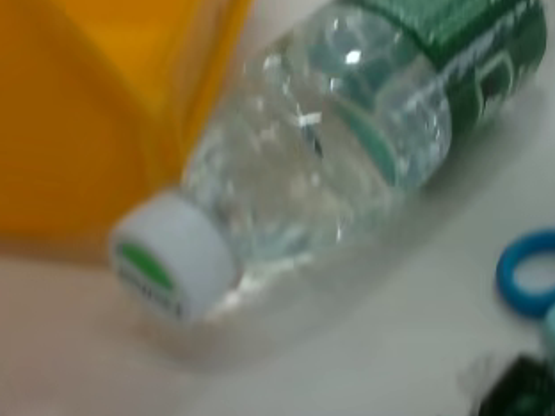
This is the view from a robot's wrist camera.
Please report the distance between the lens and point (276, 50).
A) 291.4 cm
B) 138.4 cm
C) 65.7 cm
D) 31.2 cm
D
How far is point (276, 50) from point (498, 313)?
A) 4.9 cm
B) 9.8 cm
B
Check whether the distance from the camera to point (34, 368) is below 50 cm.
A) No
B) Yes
B
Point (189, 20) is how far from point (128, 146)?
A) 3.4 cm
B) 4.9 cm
B
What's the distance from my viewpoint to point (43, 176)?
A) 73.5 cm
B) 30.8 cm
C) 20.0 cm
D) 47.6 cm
B
